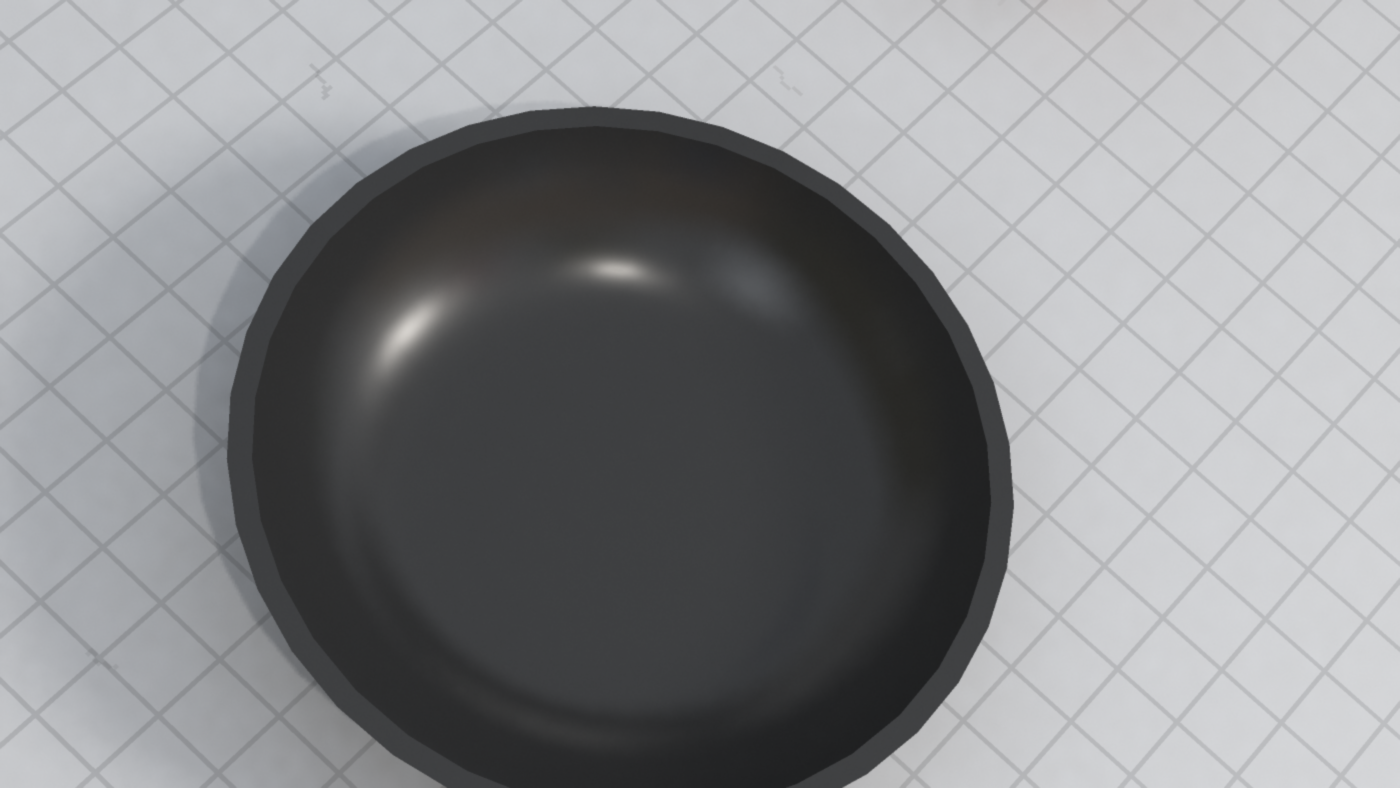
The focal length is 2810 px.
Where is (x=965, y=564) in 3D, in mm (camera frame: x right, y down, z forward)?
(33, 21, 354)

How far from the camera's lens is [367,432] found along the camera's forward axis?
0.359 m

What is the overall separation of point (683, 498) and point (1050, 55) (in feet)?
0.312

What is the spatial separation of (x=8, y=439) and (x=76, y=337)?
0.66 inches

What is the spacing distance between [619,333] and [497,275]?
0.018 m

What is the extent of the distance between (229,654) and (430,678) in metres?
0.026

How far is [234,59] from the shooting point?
38.5cm

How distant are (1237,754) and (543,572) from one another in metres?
0.095

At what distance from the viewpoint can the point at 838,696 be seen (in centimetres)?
35.1

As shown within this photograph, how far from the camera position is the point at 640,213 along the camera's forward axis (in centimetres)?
37.4

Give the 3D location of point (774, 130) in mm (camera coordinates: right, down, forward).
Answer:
(11, -37, 398)

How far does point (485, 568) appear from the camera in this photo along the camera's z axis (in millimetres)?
357

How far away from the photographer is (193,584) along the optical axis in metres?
0.352

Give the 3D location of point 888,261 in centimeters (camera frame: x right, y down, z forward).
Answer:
(2.5, -1.7, 36.7)

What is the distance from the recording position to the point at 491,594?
1.165 ft

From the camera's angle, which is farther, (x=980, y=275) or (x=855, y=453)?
(x=980, y=275)

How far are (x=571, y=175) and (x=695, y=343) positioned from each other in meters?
0.028

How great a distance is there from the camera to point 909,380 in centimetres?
36.8

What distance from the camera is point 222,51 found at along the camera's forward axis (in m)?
0.386

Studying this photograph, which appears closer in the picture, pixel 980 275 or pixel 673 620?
pixel 673 620
